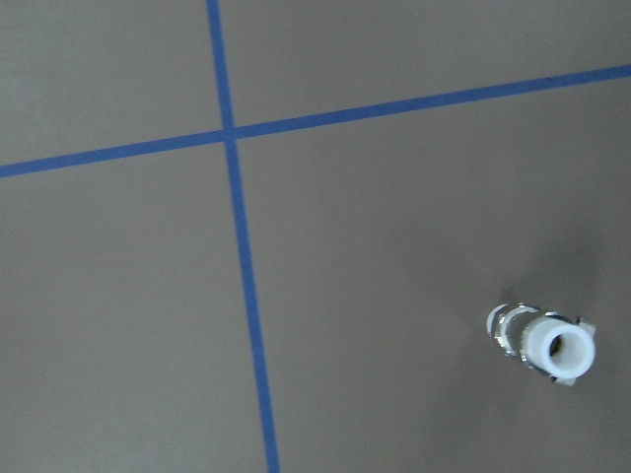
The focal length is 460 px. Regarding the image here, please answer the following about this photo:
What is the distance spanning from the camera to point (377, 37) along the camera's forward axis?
38.0cm

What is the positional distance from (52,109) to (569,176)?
0.432 metres

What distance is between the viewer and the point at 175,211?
37.9 cm

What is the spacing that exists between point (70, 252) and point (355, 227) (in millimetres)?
237

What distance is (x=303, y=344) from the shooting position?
0.377 m

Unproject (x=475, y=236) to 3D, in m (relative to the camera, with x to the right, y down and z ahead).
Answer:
(0.132, -0.002, 0.376)

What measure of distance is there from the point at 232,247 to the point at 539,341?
0.235 metres

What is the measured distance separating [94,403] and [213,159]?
0.739 ft

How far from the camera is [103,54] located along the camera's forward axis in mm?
382

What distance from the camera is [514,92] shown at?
0.378m

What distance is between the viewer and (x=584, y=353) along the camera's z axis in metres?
0.277

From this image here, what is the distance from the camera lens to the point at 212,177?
14.93 inches

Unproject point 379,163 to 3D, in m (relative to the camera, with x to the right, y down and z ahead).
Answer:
(0.052, -0.062, 0.378)

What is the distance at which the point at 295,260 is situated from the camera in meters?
0.378

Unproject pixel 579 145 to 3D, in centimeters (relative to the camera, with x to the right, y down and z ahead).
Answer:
(21.7, -7.7, 37.6)

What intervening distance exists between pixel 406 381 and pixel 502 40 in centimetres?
29.3

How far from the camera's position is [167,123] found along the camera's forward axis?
380mm

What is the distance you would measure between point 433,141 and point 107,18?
0.291 meters
